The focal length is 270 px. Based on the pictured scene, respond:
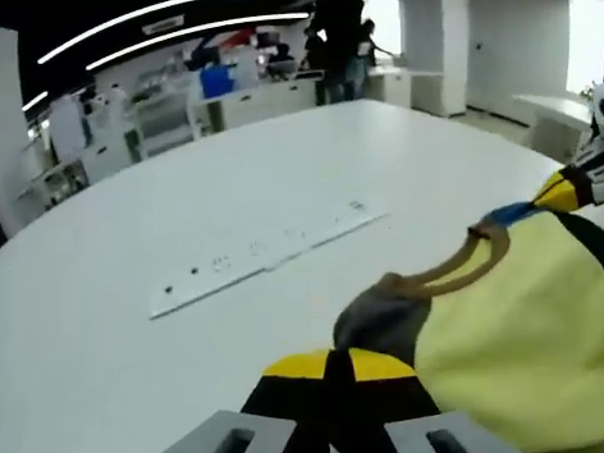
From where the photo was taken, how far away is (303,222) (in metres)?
0.304

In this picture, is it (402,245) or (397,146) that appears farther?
(397,146)

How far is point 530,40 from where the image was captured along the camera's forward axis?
2.229m

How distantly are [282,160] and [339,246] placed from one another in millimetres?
257

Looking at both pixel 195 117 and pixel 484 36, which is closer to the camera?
pixel 195 117

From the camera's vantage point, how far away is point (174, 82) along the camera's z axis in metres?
1.628

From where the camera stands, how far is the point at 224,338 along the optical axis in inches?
7.62

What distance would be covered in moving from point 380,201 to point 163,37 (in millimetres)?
6690

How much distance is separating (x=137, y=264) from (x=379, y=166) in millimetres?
365

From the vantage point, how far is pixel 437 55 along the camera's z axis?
299.0cm

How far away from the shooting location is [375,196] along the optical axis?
0.331 meters

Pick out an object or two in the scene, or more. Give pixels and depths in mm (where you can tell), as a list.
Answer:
- garment (532, 343)
- brown neckband (456, 269): 204 mm
- white tabletop (174, 356): 182 mm
- long white strip (264, 254): 269 mm

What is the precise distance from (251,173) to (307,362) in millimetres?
383

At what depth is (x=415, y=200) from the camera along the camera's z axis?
0.313 meters

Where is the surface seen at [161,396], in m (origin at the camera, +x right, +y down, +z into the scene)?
(-0.109, 0.122, 0.153)

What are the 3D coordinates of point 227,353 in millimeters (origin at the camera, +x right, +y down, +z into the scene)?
(-58, 93, 182)

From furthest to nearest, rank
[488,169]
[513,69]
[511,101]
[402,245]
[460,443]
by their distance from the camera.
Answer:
[511,101] → [513,69] → [488,169] → [402,245] → [460,443]

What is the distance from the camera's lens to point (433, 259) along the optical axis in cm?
22.8
